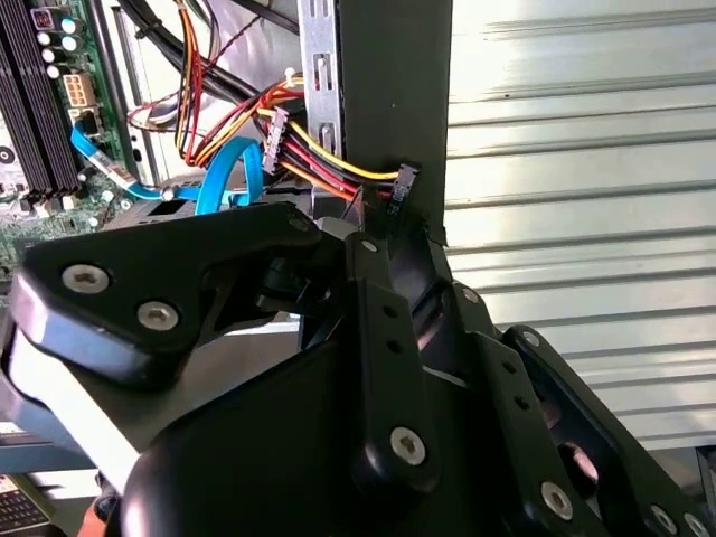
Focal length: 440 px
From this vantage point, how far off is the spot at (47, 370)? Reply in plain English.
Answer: Maybe 0.067 m.
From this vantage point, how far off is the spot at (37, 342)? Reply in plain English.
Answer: Maybe 0.066 m.
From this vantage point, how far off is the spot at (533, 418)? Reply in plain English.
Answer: Maybe 0.084 m.
